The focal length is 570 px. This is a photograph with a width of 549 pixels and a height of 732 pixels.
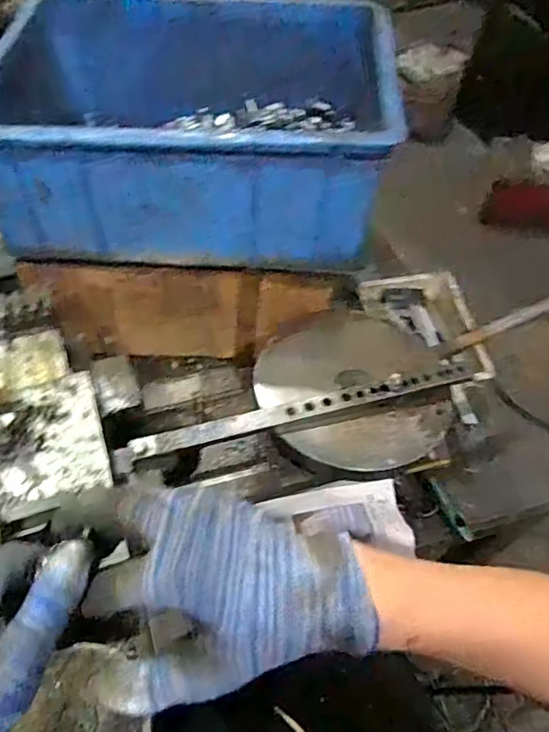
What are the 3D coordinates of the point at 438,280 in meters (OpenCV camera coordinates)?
(0.217, -0.111, 0.815)

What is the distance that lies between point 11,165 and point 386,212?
86.48 inches

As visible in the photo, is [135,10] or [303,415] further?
[135,10]

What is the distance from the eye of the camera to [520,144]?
83.94 inches

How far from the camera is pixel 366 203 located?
0.56 meters

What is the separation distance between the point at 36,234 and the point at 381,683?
1.824 ft

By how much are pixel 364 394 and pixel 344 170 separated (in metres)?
0.20

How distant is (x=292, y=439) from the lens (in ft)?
1.75

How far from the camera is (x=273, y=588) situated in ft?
0.82

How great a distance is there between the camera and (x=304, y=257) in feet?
1.98

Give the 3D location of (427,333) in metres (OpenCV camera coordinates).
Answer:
(0.194, -0.039, 0.776)

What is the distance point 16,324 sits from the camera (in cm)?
55.7

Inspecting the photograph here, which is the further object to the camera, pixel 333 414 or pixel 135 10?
pixel 135 10

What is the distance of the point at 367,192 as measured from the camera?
555mm

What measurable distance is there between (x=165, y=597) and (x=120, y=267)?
1.489ft

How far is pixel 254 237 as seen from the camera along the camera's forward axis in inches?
22.87

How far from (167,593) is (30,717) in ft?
0.71

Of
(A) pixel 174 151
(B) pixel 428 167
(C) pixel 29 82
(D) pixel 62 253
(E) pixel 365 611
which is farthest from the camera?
(B) pixel 428 167

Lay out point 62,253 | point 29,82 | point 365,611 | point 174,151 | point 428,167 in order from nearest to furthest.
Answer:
point 365,611 < point 174,151 < point 62,253 < point 29,82 < point 428,167

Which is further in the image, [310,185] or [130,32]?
[130,32]

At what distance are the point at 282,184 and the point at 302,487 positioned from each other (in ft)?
0.93

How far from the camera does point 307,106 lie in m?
0.74

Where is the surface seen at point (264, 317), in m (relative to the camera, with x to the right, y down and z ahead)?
(-0.014, -0.055, 0.687)
